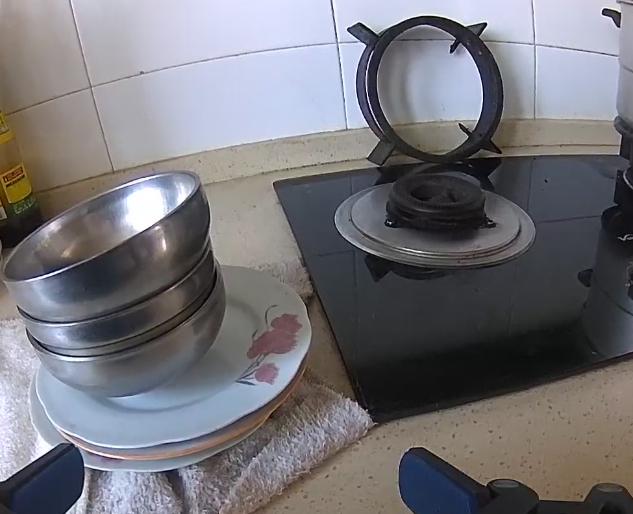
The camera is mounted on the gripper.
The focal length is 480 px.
Looking at the point at (x=78, y=84) and the crumpled grey towel @ (x=238, y=472), the camera sits closer to the crumpled grey towel @ (x=238, y=472).
In the comparison between the point at (x=284, y=76) and the point at (x=343, y=239), the closer to the camera is the point at (x=343, y=239).
The depth of the point at (x=80, y=124) is 66 centimetres.
